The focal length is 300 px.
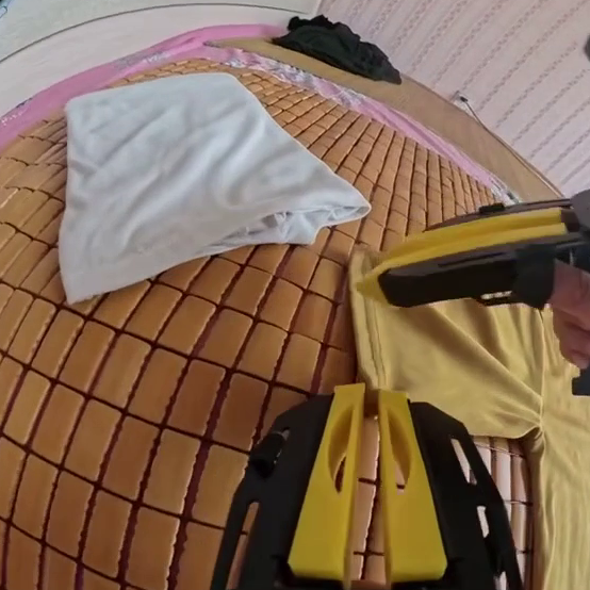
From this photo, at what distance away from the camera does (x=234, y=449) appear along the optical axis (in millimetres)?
141

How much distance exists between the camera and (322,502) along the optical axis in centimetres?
6.3

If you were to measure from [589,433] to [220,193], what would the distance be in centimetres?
47.0

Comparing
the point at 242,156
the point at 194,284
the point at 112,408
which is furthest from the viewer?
the point at 242,156

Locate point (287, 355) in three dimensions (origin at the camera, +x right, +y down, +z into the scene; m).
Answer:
(-0.005, 0.036, 0.182)

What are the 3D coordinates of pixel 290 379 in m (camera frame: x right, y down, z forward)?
(-0.004, 0.048, 0.172)

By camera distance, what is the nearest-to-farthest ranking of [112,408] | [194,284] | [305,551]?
[305,551]
[112,408]
[194,284]

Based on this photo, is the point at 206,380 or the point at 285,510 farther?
the point at 206,380

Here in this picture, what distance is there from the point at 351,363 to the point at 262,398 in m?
0.06

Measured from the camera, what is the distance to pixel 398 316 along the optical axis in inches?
8.81

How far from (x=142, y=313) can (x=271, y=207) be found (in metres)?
0.11

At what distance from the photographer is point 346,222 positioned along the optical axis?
28.1cm

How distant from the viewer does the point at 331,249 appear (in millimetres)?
252

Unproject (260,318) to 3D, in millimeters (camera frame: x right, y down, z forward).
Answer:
(-22, 14, 193)

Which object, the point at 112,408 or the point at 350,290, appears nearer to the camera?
the point at 112,408

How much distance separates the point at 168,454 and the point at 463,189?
0.55 m

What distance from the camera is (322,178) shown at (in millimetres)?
292

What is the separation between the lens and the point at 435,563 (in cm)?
4.1

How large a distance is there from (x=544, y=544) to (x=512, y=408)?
0.411 ft

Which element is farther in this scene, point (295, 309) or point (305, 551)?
point (295, 309)

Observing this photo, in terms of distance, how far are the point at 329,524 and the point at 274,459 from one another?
0.03 meters

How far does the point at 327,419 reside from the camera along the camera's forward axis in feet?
0.31

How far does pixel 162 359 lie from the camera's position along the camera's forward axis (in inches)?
6.36
